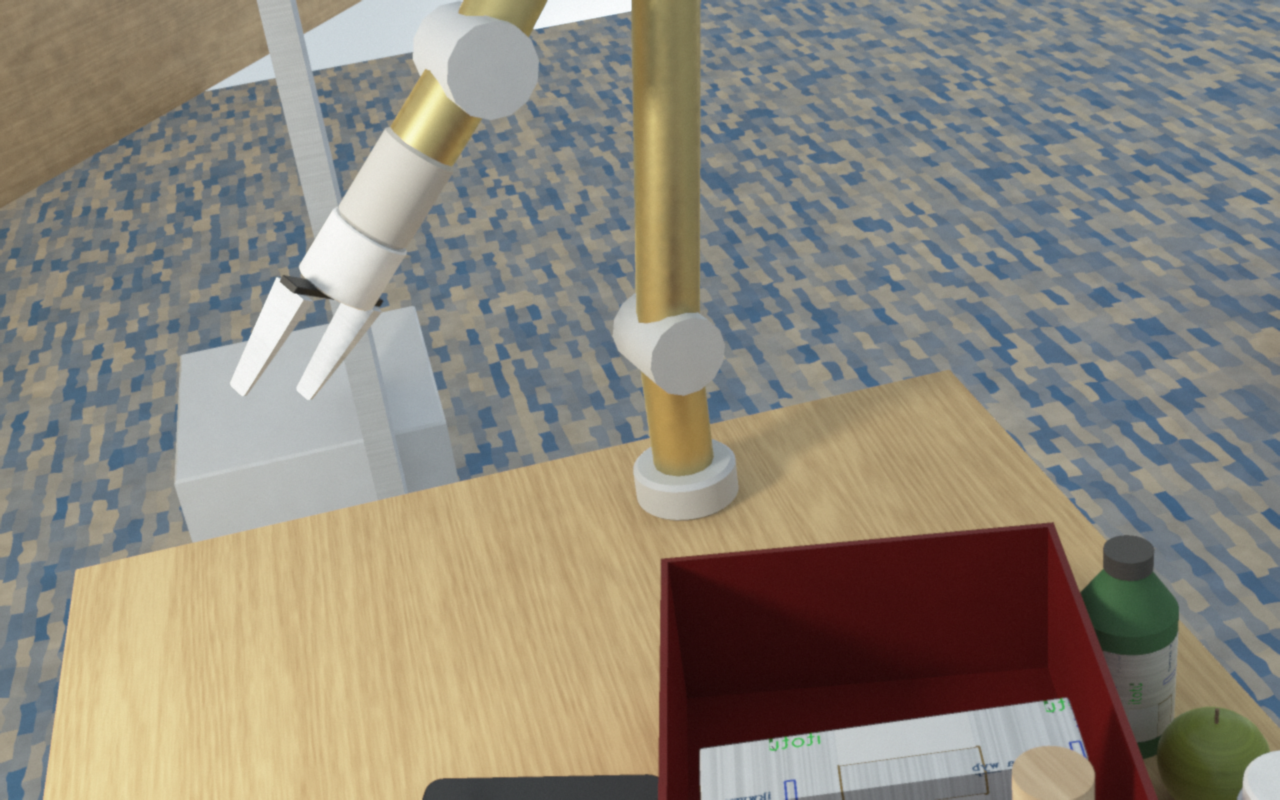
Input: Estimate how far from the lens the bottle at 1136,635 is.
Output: 38.2 inches
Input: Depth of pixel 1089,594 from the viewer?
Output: 39.1 inches
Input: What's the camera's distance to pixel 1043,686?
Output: 42.7 inches
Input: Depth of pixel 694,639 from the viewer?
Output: 43.1 inches
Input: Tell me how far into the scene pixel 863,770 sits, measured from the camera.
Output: 34.1 inches
